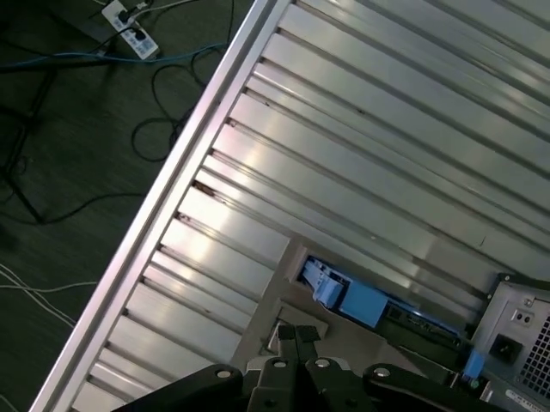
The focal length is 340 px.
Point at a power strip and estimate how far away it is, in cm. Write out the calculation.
Location: (146, 47)
Opposite edges: (122, 37), (139, 23)
Span in pixels = √((139 − 122)² + (37 − 23)²) = 22 px
True span ≈ 7.7 cm
Depth = focal length × true span ÷ span in pixels = 340 × 7.7 ÷ 22 = 119.0 cm
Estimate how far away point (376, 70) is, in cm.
39.2
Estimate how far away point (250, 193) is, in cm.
38.3
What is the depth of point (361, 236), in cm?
38.3
